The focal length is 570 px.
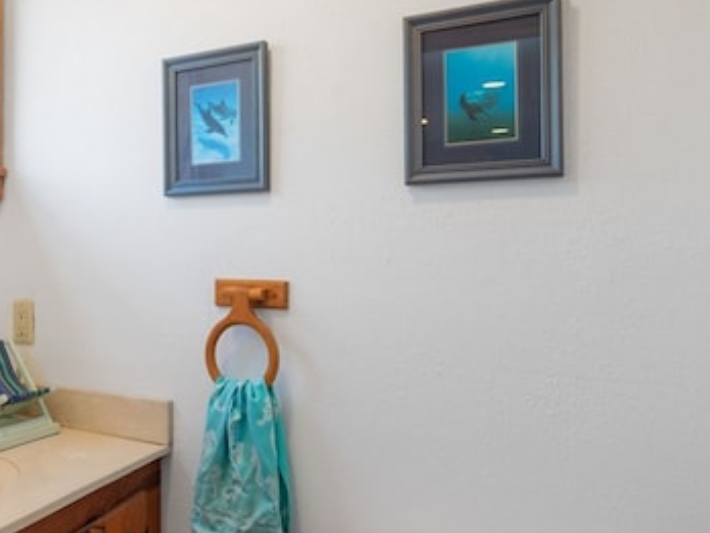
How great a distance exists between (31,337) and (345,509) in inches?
36.7

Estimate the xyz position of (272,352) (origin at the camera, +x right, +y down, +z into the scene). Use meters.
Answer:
(-0.18, 0.18, 1.16)

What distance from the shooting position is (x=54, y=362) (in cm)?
138

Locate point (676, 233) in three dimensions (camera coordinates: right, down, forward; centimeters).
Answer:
(50, -5, 104)

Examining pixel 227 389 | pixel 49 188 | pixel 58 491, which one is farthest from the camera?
pixel 49 188

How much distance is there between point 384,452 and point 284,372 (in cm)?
26

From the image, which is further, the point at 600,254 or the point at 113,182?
the point at 113,182

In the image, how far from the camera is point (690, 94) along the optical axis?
1.03 metres

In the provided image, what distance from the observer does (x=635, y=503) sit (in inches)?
41.4

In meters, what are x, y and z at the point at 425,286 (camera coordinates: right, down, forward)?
(0.12, 0.04, 1.13)

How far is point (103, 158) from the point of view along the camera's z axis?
1328 mm

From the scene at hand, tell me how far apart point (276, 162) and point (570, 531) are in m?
0.88

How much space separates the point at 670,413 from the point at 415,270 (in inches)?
18.4

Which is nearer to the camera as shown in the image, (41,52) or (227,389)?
(227,389)

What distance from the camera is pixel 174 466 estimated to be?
1.29 m

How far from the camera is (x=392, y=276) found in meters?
1.15

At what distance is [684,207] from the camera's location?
103 centimetres

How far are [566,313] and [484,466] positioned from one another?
1.04 feet

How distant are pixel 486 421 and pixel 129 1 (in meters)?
1.22

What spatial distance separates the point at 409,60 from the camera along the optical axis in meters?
1.12

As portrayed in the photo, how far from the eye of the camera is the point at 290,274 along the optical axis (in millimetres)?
1203

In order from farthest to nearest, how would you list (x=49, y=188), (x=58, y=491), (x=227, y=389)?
1. (x=49, y=188)
2. (x=227, y=389)
3. (x=58, y=491)

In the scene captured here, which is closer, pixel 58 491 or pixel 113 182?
pixel 58 491
